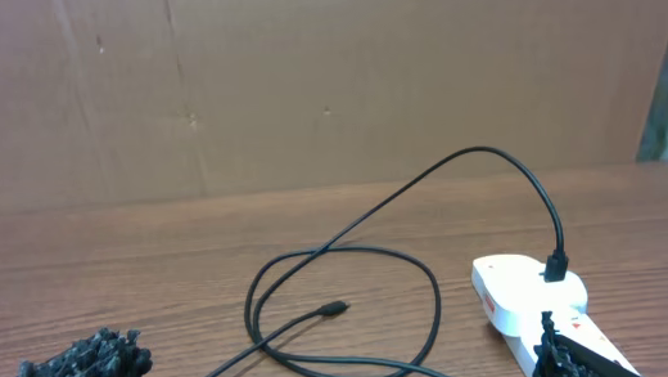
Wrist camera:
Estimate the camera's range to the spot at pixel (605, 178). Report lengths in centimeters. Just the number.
58.9

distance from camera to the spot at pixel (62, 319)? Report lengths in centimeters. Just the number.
39.6

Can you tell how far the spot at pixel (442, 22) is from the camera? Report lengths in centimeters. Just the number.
55.4

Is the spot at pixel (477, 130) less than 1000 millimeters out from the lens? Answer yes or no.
yes

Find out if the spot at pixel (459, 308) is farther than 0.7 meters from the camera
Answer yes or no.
no

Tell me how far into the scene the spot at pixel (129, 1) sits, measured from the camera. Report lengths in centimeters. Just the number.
53.8

